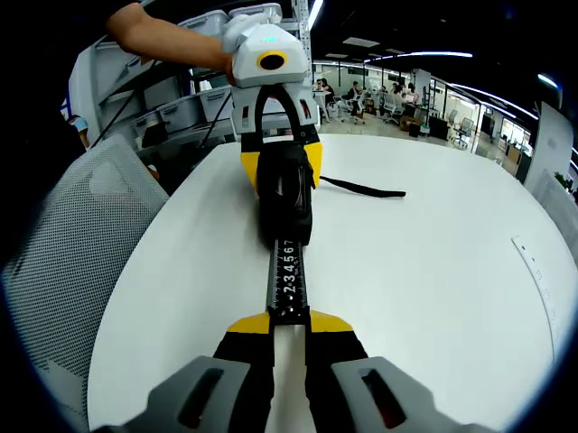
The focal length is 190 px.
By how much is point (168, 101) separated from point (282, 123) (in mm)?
2028

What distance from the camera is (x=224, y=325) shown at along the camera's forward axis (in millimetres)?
126

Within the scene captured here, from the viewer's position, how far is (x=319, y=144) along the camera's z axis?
19.3cm

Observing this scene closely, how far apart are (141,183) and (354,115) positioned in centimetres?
468.4

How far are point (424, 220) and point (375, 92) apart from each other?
564.8cm

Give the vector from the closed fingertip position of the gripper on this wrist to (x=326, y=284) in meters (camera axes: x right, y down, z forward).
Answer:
(0.024, -0.011, 0.026)

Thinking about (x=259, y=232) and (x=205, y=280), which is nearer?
(x=205, y=280)

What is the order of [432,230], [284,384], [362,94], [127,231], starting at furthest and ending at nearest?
1. [362,94]
2. [127,231]
3. [432,230]
4. [284,384]

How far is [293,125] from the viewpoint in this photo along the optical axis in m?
0.191

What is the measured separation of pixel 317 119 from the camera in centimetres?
19.0

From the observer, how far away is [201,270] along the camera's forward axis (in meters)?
0.168

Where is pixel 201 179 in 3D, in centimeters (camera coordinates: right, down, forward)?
(-16.7, -8.0, 32.0)

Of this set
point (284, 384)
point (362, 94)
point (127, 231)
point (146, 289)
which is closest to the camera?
point (284, 384)

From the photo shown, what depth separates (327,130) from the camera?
322.6 centimetres

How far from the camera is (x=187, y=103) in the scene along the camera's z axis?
0.949 m

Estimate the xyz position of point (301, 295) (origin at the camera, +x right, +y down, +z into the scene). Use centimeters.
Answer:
(0.6, 4.9, 12.4)

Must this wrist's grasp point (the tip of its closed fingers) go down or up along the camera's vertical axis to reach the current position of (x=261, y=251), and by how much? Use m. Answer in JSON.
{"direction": "up", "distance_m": 0.034}

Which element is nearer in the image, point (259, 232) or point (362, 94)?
point (259, 232)

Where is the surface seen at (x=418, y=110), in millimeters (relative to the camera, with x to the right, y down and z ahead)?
(3024, -2702, 3230)

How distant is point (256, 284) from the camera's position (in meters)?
0.155

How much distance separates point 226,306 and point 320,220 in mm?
134

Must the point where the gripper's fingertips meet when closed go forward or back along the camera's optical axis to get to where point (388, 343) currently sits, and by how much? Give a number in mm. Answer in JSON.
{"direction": "back", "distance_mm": 19}

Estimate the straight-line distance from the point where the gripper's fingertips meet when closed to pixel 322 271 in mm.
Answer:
47

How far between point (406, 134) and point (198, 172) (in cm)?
432.8

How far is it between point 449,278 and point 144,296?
1.009 ft

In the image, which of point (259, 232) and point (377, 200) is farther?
point (377, 200)

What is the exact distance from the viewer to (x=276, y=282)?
13.2cm
